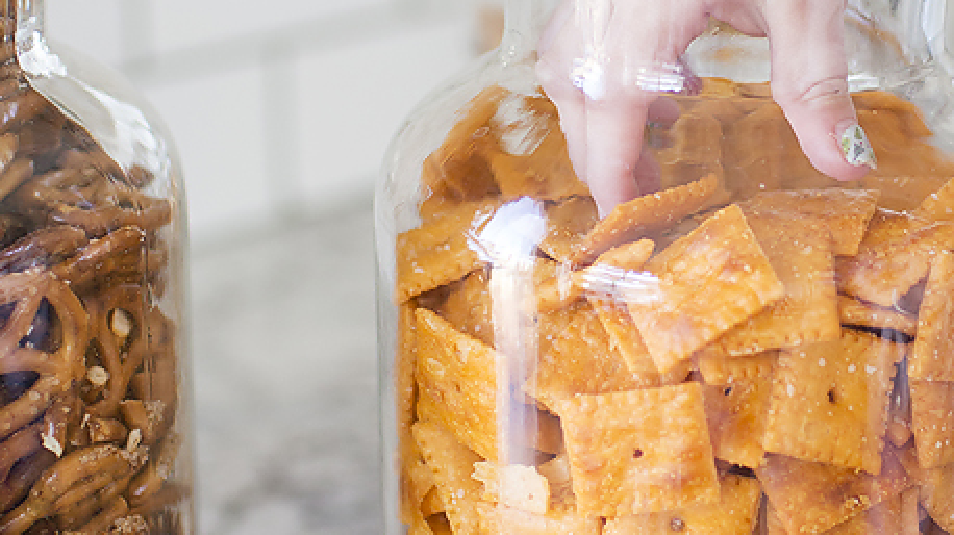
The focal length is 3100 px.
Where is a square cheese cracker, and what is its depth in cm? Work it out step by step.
Pixel: (700, 290)
Endpoints: (644, 342), (755, 236)
Span in the image = sqrt((755 - 644)**2 + (342 - 236)**2) = 153 px
Physical span ~ 2.7 cm
Depth = focal length * physical span / span in the image = 3100 * 2.7 / 153 = 54.7 cm
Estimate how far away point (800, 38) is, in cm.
56.8
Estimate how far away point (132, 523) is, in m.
0.582
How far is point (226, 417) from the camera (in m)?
0.907
